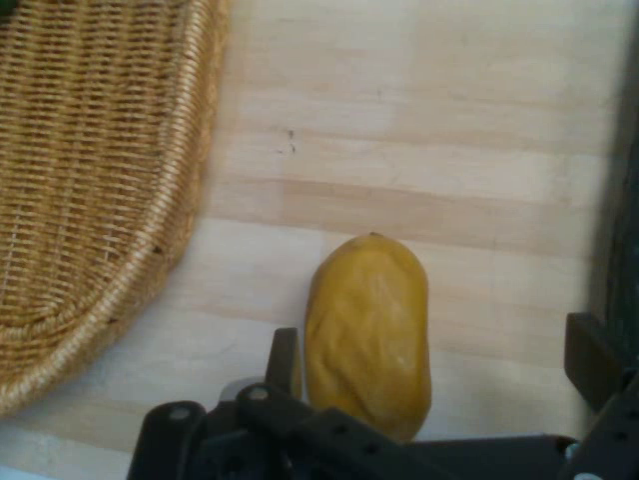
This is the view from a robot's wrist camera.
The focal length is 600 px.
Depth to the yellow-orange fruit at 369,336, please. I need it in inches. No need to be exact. 9in, roughly.
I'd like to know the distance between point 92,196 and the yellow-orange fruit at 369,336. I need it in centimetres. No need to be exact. roughly 18cm
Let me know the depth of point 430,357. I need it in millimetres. About 275mm from the camera.
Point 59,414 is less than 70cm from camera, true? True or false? True.
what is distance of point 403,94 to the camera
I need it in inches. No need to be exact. That's 12in.
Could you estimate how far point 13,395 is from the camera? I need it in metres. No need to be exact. It's roughly 0.23m from the lens.
